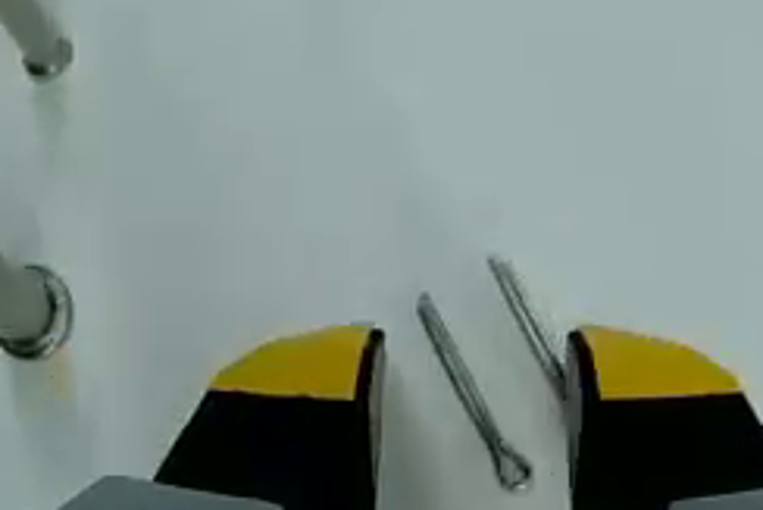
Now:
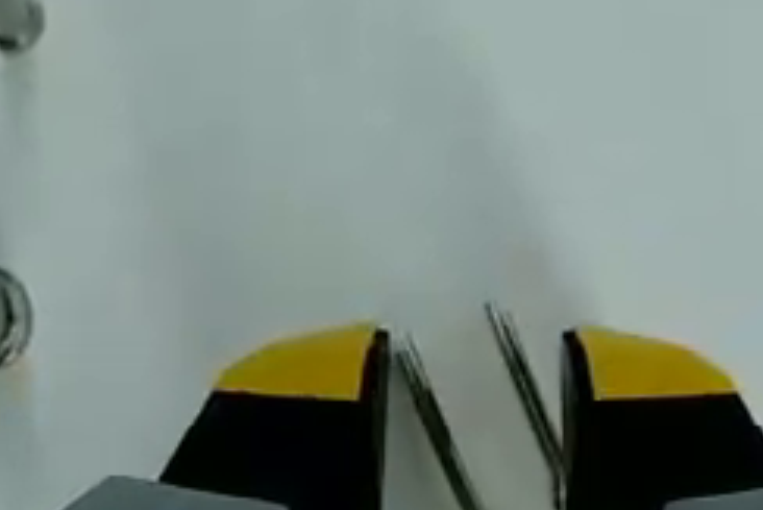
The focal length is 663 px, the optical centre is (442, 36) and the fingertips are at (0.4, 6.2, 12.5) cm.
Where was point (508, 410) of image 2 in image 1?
[520, 352]
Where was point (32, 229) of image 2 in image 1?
[71, 235]
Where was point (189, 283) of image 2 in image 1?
[220, 273]
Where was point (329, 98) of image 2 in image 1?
[337, 111]
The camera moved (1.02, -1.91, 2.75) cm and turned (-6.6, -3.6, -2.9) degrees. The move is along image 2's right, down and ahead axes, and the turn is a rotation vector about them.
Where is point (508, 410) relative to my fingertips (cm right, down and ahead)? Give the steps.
Match in image 1: (520, 352)
Lens distortion: too large to triangulate
Depth ≈ 12.6 cm
Right of the camera ≈ 1.4 cm
Down from the camera ≈ 8.0 cm
Offset = (right, down, depth) − fingertips = (1.4, 8.0, 12.6) − (0.4, 6.2, 12.5) = (1.0, 1.8, 0.1) cm
Between the fingers? no
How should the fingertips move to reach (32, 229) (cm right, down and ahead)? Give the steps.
Match in image 1: (71, 235)
Lens distortion: too large to triangulate
Depth ≈ 14.3 cm
Right of the camera ≈ -10.7 cm
Down from the camera ≈ 5.0 cm
Offset = (right, down, depth) − fingertips = (-10.7, 5.0, 14.3) − (0.4, 6.2, 12.5) = (-11.1, -1.2, 1.8) cm
Between the fingers? no
